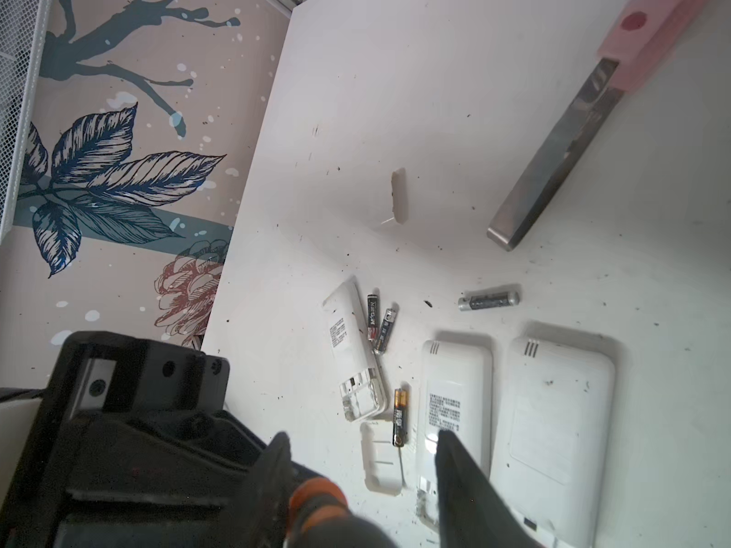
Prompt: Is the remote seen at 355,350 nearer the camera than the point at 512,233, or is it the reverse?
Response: The point at 512,233

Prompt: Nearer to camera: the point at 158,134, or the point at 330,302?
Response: The point at 330,302

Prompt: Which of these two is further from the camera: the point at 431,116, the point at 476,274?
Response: The point at 431,116

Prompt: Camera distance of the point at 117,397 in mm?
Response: 128 mm

